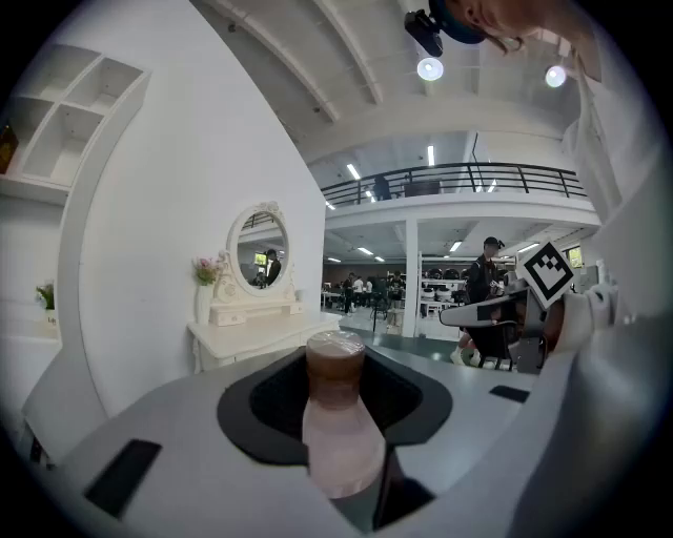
From where this photo was taken, how far away is the small pinkish bottle at (340, 415)?
[a] 8 centimetres [b] 5 centimetres
a
Please report how much more distance separates the camera from point (450, 330) than from point (245, 264).
[a] 379 centimetres [b] 190 centimetres [c] 759 centimetres [d] 1517 centimetres
b
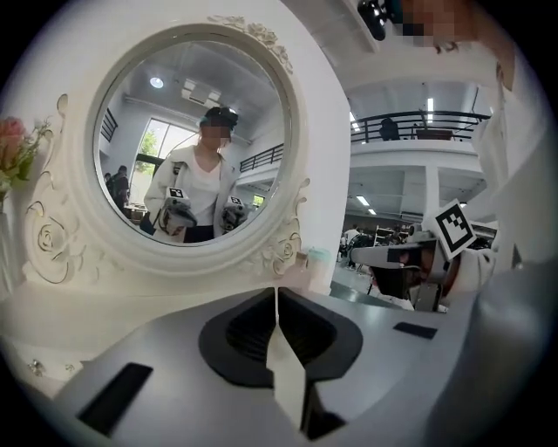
From where this photo was taken, how far away is point (338, 234)?
[a] 35 centimetres [b] 74 centimetres
b
Please report how much more distance separates the camera from point (351, 164) than from point (227, 291).
[a] 426 centimetres [b] 864 centimetres [c] 210 centimetres
c
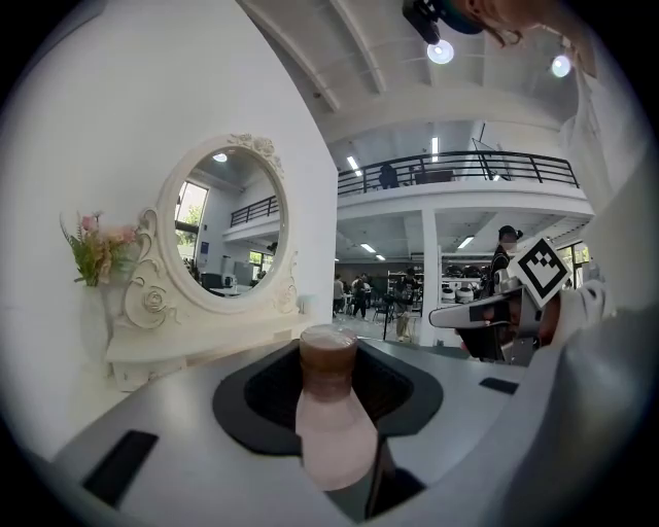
From where this photo was taken, how far away is point (313, 191)?
[a] 44 centimetres [b] 136 centimetres [c] 64 centimetres [d] 93 centimetres
d
Please report how much more distance separates the camera from point (402, 268) than from point (312, 309).
[a] 259 centimetres [b] 552 centimetres [c] 807 centimetres [d] 378 centimetres
d
